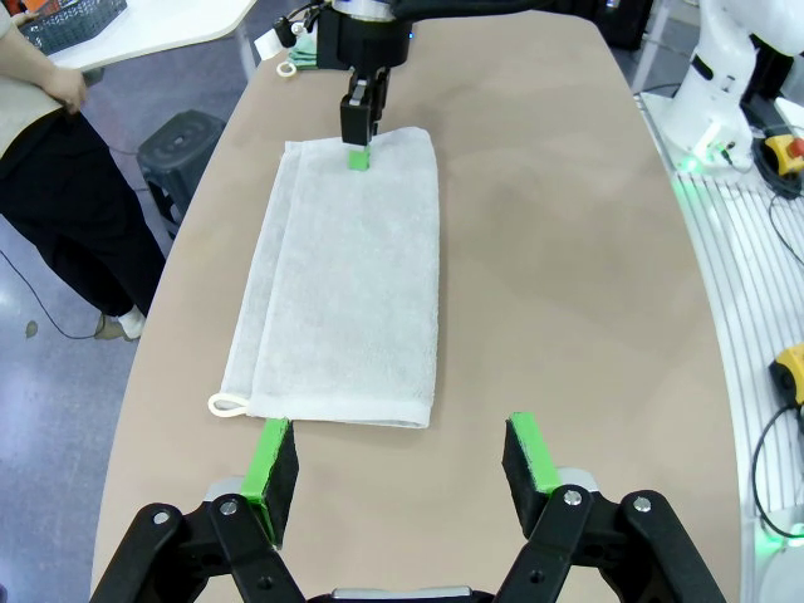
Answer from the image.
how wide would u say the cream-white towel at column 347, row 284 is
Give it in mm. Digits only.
190
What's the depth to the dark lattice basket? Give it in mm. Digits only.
779
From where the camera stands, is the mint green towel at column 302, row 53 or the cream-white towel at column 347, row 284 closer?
cream-white towel
